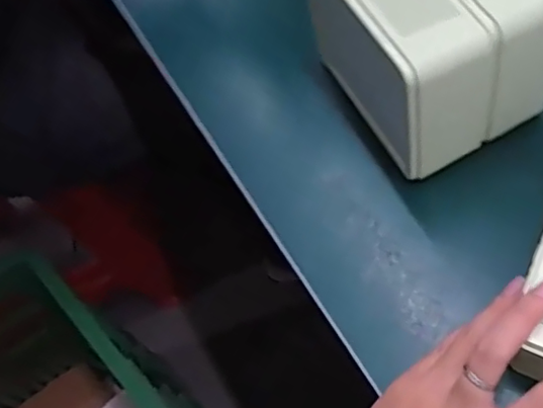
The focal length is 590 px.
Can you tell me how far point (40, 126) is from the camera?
861 mm

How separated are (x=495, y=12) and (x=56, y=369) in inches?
35.43

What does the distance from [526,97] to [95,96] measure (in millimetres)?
650

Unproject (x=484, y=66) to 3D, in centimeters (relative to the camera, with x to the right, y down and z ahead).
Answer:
(11.9, -7.8, 31.7)

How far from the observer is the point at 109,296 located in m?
1.173

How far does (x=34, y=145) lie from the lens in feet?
2.838

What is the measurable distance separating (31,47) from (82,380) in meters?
0.495

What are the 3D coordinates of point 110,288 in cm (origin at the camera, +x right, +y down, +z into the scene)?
(-26.8, 15.3, 116.8)

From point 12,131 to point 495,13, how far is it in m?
0.697

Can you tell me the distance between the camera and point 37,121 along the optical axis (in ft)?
2.823

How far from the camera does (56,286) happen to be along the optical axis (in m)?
0.832

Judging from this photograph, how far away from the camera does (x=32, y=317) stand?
0.942 metres

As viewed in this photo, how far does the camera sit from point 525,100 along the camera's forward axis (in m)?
0.362

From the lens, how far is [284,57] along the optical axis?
0.552m

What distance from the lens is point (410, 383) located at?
29.9cm

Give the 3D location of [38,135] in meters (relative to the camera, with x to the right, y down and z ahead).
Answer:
(-0.275, -0.084, 0.863)
